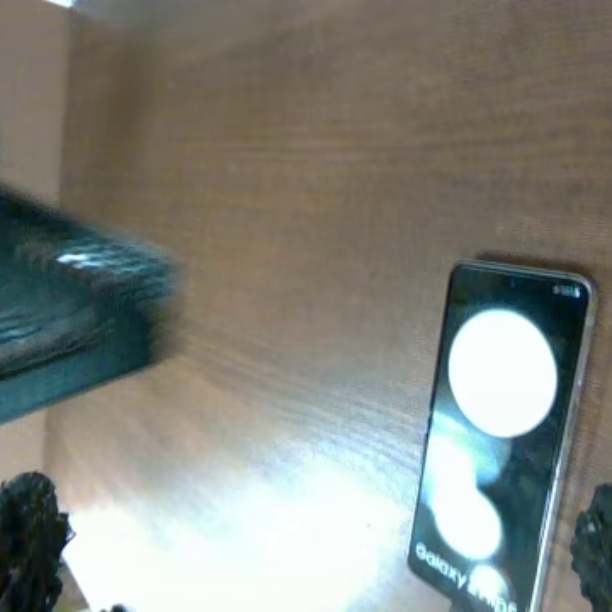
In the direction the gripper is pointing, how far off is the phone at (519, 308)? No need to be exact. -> About 15 centimeters, forward only.
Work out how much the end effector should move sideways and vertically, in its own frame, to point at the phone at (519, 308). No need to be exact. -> Shift 8 centimeters to the right and 3 centimeters down.
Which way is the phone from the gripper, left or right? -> Going by the photo, right.
